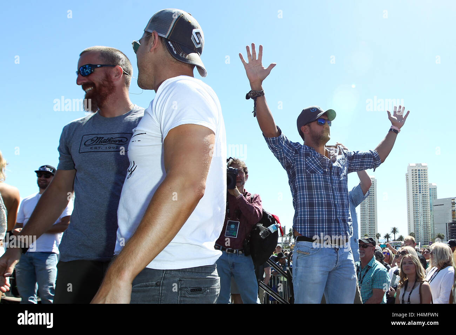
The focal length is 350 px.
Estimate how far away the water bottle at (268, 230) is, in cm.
494.7
